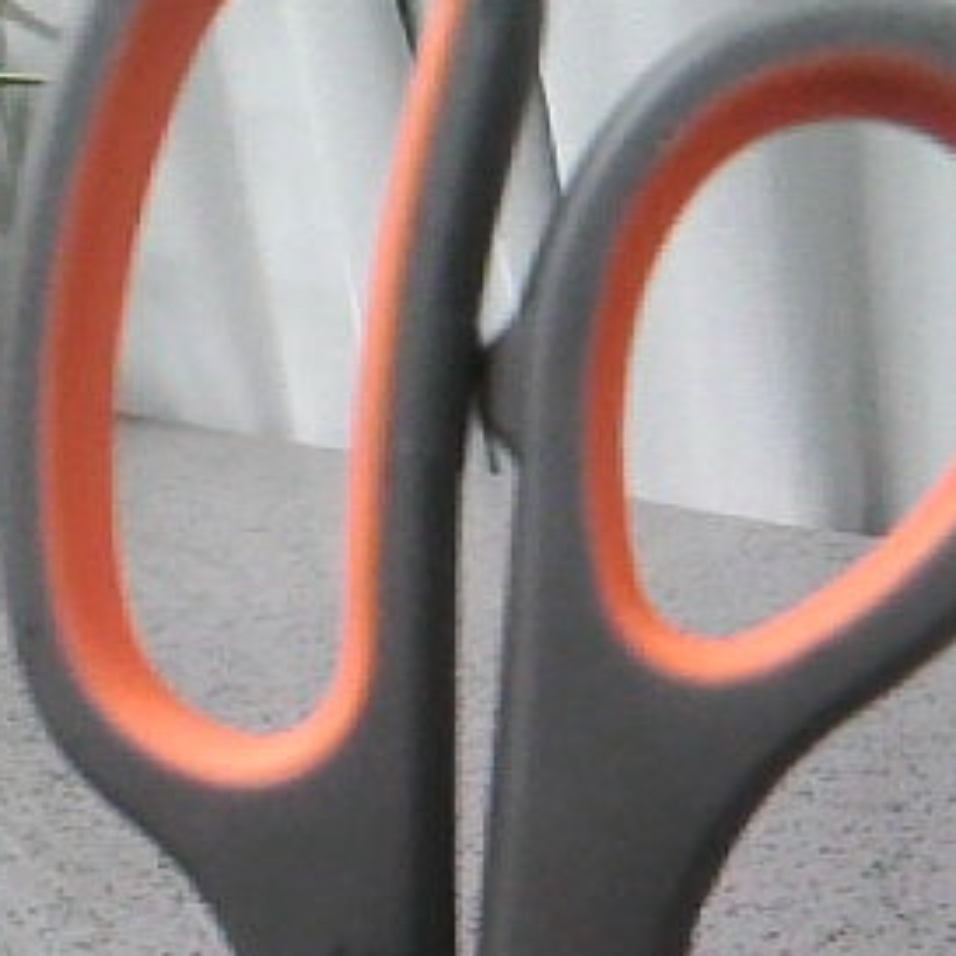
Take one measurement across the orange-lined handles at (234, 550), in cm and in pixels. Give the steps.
Actual span ≈ 2.6 cm
Edge pixels: (3, 532), (453, 568)
Span in the image = √((453 - 3)² + (568 - 532)²) = 451 px
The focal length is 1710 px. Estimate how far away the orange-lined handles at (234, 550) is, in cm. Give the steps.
Depth = focal length · actual span / span in the image = 1710 · 2.6 / 451 = 9.9 cm
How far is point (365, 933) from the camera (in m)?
0.100
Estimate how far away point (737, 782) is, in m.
0.097
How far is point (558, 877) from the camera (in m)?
0.099
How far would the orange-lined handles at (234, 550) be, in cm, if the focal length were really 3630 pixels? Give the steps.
Depth = focal length · actual span / span in the image = 3630 · 2.6 / 451 = 20.9 cm
